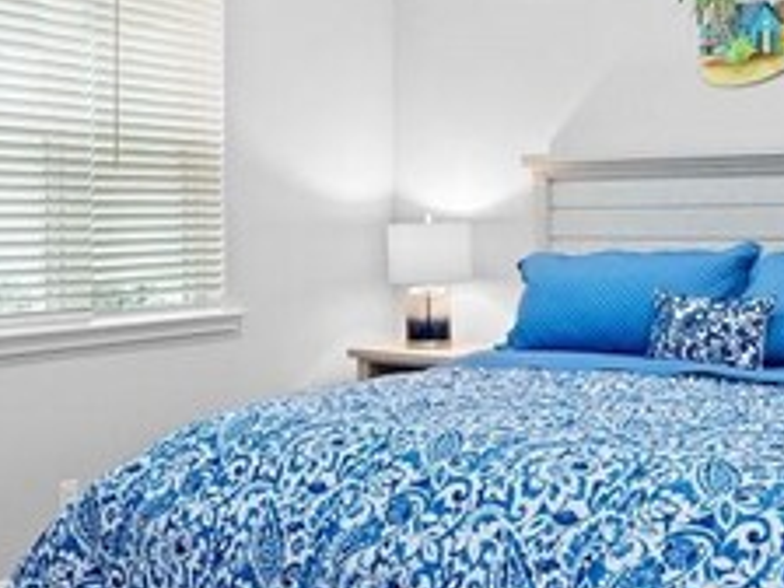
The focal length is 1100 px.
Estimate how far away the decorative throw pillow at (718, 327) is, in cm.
332.8
